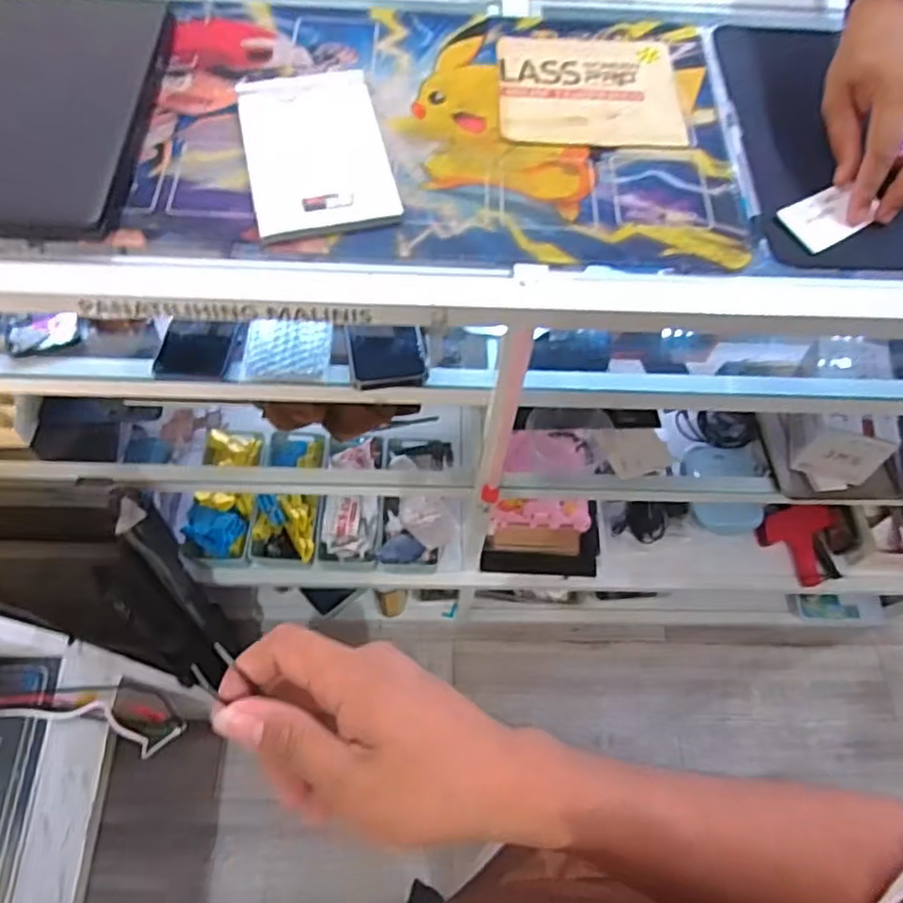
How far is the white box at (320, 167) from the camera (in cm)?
52.1
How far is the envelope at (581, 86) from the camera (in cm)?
56.8
